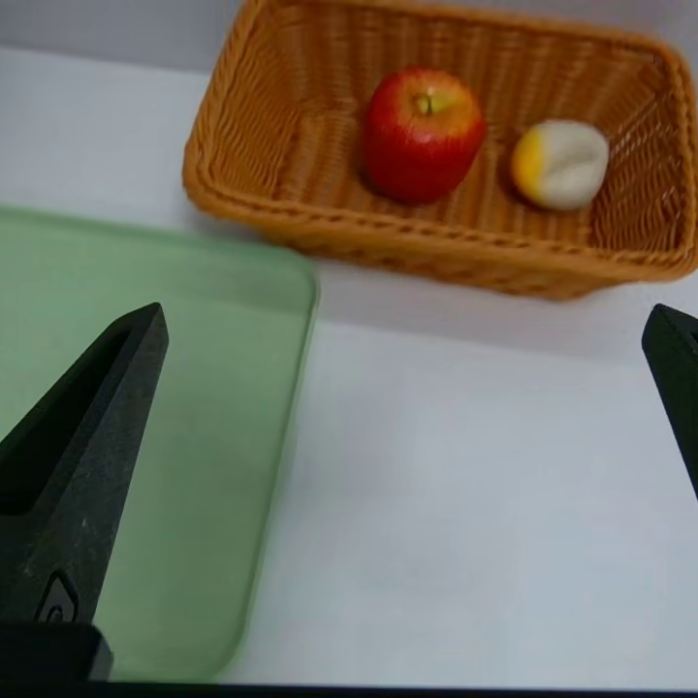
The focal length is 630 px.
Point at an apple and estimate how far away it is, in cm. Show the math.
Pixel: (423, 134)
Opposite edges: (388, 196), (449, 75)
Size in pixels = √((449 - 388)² + (196 - 75)²) = 136 px
Real size ≈ 8.4 cm
Distance from the camera = focal length · real size / size in pixels = 630 · 8.4 / 136 = 38.9 cm
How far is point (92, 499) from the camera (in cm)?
8.5
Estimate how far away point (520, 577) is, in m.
0.344
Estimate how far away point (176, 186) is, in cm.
46.0
